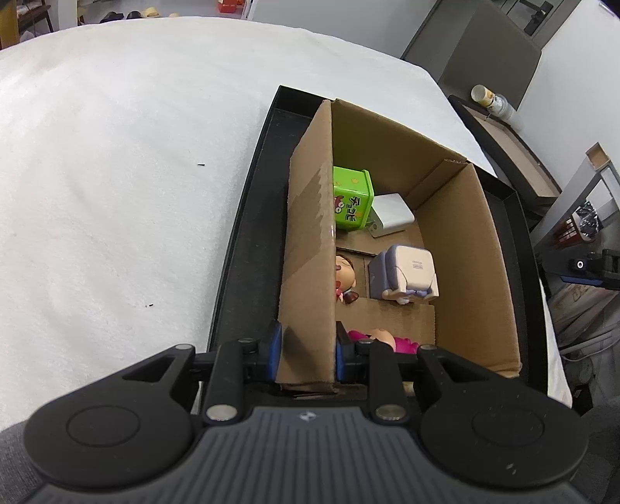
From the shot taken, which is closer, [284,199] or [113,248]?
[113,248]

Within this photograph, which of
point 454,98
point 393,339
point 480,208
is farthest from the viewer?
point 454,98

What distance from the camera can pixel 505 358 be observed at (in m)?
0.16

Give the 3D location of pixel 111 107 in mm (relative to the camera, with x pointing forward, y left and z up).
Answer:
(252, 233, 182)

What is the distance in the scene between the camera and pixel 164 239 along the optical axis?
209mm

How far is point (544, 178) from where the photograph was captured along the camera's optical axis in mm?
682

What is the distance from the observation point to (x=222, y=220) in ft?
0.76

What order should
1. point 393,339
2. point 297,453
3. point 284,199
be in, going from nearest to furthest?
point 297,453 → point 393,339 → point 284,199

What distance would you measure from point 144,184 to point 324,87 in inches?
12.59

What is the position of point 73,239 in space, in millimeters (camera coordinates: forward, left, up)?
(180, 191, 16)

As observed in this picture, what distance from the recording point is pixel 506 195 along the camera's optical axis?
0.40 metres

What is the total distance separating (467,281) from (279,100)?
28.7 cm

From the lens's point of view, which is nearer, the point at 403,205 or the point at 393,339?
the point at 393,339

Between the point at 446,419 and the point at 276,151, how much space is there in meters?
0.28

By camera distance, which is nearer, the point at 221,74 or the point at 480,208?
the point at 480,208

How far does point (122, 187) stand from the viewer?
0.21 metres

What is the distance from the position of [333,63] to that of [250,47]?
160 millimetres

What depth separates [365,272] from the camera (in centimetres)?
24.9

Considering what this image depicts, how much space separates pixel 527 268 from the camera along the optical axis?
0.34 m

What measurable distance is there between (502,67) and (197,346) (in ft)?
3.59

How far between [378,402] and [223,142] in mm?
282

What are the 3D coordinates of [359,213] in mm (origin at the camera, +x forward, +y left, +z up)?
(221, -41, 36)

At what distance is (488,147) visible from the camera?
53.5cm
